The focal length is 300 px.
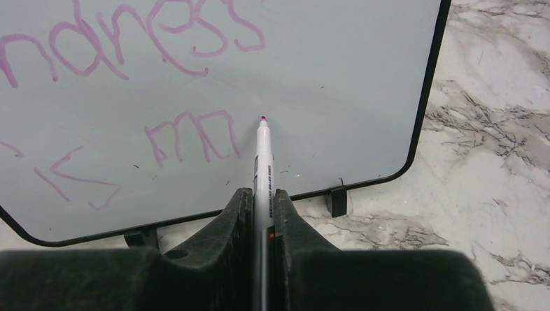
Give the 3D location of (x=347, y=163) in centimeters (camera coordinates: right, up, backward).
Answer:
(5.4, -0.6, -22.6)

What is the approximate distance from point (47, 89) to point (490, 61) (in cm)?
39.0

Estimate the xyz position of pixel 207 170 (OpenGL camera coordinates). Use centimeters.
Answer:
(-4.7, -1.1, -21.1)

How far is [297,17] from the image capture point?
0.158 meters

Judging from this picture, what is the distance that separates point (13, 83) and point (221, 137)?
11.2 cm

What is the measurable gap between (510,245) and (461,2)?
10.34 inches

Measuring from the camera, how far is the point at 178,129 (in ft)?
0.619

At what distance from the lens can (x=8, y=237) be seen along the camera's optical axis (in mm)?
249

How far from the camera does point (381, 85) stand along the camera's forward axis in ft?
0.620

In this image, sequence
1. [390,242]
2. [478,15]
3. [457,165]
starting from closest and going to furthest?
[390,242], [457,165], [478,15]

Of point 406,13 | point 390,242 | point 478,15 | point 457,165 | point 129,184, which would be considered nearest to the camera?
point 406,13

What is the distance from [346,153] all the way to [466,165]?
0.485 ft

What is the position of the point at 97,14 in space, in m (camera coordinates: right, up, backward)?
(-0.085, 0.067, -0.144)

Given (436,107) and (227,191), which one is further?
(436,107)

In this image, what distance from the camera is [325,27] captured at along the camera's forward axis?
16.3 centimetres

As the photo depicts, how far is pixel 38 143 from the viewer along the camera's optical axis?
18.0 centimetres

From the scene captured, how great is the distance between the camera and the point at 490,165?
28.8 cm

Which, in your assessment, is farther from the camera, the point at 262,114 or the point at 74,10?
the point at 262,114

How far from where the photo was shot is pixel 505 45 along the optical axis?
1.069 ft

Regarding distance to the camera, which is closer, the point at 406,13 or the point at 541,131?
the point at 406,13

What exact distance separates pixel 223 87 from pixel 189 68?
21mm

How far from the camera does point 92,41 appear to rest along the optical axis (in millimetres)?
151

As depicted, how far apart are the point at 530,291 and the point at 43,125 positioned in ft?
1.282
